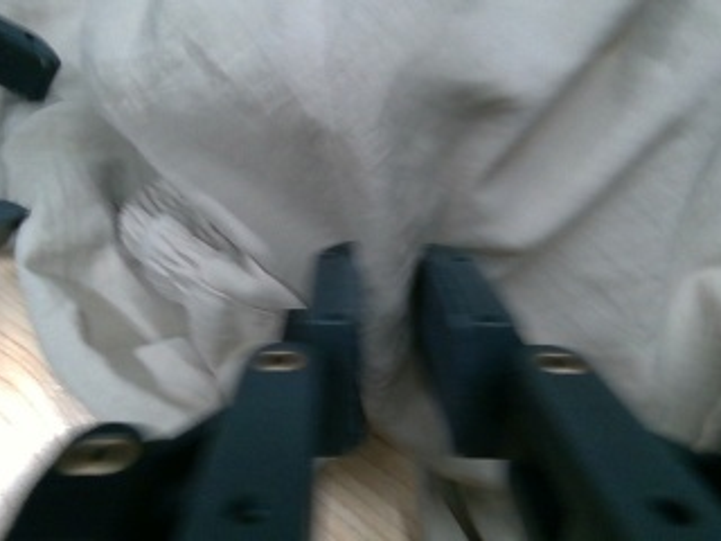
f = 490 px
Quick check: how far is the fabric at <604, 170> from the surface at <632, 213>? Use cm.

~1.4 cm

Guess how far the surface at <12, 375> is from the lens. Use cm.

~14.4 cm

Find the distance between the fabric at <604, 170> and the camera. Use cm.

~13.6 cm

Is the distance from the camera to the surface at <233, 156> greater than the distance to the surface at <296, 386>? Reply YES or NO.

YES

